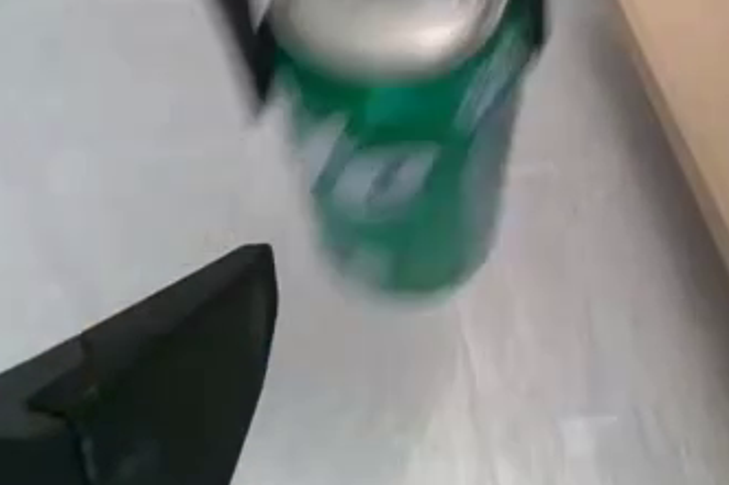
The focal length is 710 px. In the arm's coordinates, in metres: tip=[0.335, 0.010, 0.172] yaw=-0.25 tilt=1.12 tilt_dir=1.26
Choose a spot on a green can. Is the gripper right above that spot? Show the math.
Green can: pixel (402, 47)
Where the gripper would land: below the image
Gap right in the image ≈ -0.020 m
Gap up in the image ≈ 0.061 m
Image right, in the arm's axes = (cos(yaw), sin(yaw)) = (cos(-0.25), sin(-0.25)) = (0.969, -0.247)
Image up, in the arm's axes = (-sin(yaw), cos(yaw)) = (0.247, 0.969)
Move = gap right × image right + gap up × image up = -0.020 × (0.969, -0.247) + 0.061 × (0.247, 0.969) = (-0.004, 0.064) m
Target = tip + move = (0.335, 0.010) + (-0.004, 0.064) = (0.331, 0.074) m
Distance to move = √((-0.004)² + 0.064²) = 0.064 m
Lined up (within 0.02 m)? 0.064 ≥ 0.02, so no
